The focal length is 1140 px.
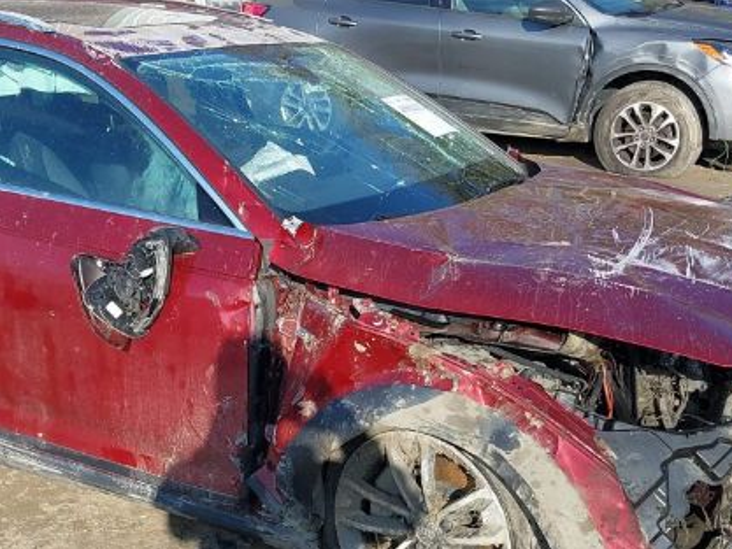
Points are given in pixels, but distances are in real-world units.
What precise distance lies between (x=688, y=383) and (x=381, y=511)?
0.91 meters

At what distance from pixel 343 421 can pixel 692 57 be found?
21.1ft

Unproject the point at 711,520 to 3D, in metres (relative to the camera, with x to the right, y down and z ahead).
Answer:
(0.98, 0.70, 3.25)

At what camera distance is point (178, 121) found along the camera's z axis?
339 cm

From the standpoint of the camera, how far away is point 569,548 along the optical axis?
2.83 metres

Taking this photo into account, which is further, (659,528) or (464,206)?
(464,206)

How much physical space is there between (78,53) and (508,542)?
1.98 meters

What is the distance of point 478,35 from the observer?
360 inches

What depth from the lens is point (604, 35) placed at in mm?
8835

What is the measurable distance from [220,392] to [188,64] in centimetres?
113

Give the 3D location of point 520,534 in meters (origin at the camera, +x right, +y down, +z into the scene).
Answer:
(0.40, 0.68, 2.94)

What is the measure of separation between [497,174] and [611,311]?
1295mm

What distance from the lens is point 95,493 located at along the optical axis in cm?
416

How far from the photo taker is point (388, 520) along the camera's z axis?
3.18 m

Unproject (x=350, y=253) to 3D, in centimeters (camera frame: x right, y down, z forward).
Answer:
(-4, -6, 313)

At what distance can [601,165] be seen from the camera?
938 cm

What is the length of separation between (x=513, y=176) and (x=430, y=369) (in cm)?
136

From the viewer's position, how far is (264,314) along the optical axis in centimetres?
316

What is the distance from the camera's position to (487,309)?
296 centimetres

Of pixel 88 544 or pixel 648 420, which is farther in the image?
pixel 88 544

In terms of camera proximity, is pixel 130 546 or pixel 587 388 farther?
pixel 130 546
